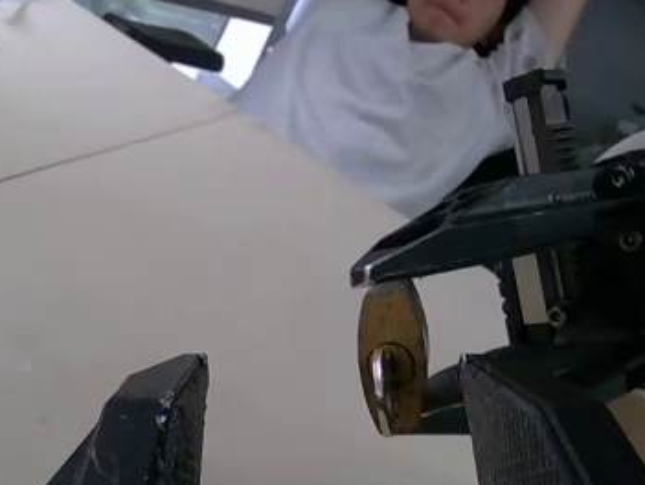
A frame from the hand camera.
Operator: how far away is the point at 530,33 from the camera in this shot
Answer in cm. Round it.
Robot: 111cm.
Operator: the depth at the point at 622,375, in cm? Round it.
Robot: 16cm.
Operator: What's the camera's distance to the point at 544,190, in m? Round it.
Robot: 0.16m.
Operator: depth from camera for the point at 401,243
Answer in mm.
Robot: 139mm.
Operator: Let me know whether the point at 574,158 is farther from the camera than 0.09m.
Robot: Yep.
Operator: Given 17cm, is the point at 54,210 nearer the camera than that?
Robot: Nope.
